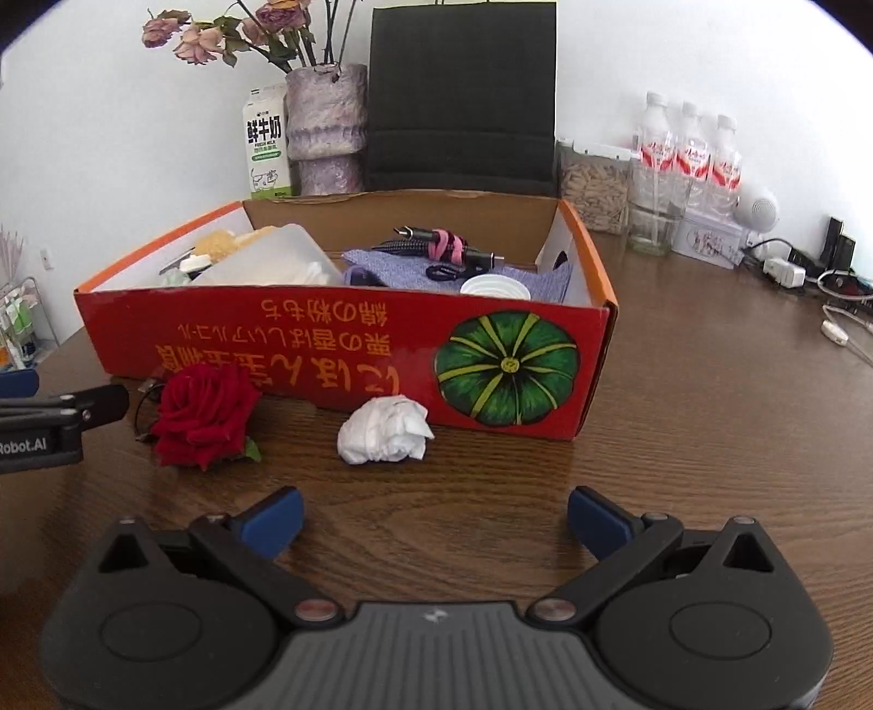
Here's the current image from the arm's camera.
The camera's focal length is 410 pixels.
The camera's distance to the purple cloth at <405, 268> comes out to 25.1 cm.
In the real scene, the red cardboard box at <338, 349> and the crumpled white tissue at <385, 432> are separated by 4.3 cm, point to point.
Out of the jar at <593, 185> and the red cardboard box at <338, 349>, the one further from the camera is the jar.
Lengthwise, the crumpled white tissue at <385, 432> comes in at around 4.1 cm.
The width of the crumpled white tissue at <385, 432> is 2.9 cm.
